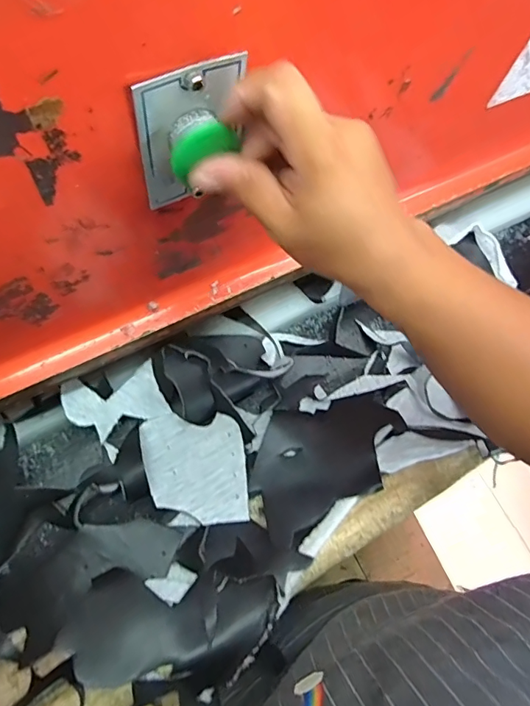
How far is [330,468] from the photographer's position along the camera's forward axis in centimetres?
44.5

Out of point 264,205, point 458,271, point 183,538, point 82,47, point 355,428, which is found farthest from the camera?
point 355,428

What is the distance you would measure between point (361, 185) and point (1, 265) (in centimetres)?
20.7

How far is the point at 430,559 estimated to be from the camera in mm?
1267

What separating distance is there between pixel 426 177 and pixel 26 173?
1.683ft

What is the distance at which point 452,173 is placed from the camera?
1.957 ft

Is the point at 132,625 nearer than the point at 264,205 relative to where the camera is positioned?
No

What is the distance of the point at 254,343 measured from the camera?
486mm

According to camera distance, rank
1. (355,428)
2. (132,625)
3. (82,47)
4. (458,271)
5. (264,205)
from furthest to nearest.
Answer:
(355,428) > (132,625) > (458,271) > (264,205) > (82,47)

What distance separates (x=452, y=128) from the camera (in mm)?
563

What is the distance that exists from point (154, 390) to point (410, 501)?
26.1 centimetres

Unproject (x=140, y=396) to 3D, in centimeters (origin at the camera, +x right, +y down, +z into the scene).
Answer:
(-11.9, 4.2, 45.7)

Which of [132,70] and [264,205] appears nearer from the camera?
[132,70]

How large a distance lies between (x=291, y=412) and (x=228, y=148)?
29.5 centimetres

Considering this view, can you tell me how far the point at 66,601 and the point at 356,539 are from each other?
9.54 inches

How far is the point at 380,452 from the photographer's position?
45.0cm

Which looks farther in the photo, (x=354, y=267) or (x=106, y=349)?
(x=106, y=349)

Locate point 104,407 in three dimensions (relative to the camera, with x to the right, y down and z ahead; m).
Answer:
(-0.149, 0.050, 0.446)

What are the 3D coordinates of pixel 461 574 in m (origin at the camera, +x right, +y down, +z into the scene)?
(0.725, 0.818, 1.734)

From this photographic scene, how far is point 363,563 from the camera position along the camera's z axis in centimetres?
125.8

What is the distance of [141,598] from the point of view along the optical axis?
15.02 inches

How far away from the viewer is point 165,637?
36.7cm

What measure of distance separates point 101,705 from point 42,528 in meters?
0.15
